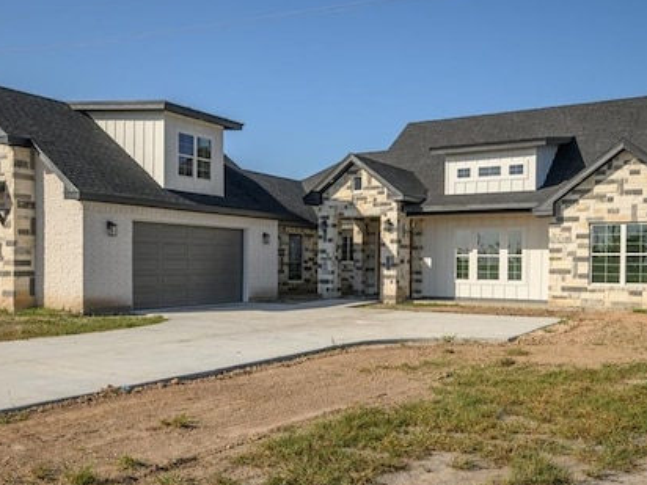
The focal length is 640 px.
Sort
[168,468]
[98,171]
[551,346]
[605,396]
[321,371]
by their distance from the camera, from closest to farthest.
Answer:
[168,468], [605,396], [321,371], [551,346], [98,171]

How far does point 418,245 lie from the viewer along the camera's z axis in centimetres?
2324

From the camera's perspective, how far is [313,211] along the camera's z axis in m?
28.2

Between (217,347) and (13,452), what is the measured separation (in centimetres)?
563

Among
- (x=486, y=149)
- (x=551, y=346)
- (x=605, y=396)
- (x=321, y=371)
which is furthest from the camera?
(x=486, y=149)

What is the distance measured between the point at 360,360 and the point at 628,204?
1151 cm

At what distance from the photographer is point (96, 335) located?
12537 millimetres

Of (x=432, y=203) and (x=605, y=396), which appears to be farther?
(x=432, y=203)

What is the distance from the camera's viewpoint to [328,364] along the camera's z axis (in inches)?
378

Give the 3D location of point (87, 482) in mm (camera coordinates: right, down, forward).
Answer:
(-1680, 1709, 4460)

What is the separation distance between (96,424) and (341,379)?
11.2ft

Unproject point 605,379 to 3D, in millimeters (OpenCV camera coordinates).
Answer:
(3740, 1814, 8310)

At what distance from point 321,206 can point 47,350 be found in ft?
47.4

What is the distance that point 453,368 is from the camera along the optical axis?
364 inches

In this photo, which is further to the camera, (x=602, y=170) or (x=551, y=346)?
(x=602, y=170)

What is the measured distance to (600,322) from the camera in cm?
1538

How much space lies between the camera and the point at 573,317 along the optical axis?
16567 millimetres

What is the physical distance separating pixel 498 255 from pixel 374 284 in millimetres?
5500

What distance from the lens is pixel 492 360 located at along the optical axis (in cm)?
994

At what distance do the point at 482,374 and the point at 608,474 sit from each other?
3.89 metres

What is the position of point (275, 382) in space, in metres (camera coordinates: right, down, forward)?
(-0.62, 1.83, 8.25)

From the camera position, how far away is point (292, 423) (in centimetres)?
619

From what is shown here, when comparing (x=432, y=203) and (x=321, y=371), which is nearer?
(x=321, y=371)
